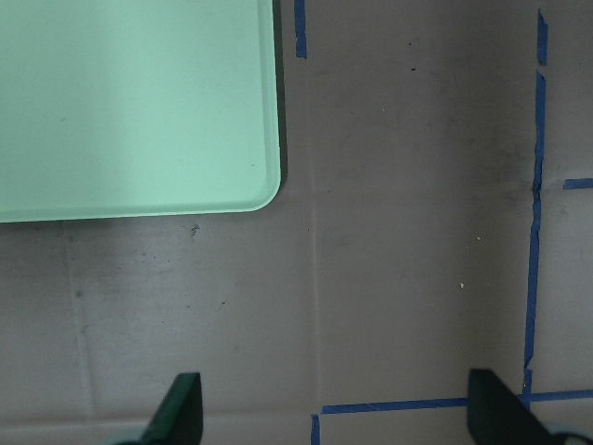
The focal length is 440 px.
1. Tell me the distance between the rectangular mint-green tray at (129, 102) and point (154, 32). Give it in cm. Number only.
6.9
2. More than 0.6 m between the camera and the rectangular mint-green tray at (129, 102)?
No
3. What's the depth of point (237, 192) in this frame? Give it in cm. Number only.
43.9
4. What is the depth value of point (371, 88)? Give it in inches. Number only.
16.8
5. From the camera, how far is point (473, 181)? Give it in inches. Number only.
17.5
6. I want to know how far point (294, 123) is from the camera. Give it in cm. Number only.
43.0
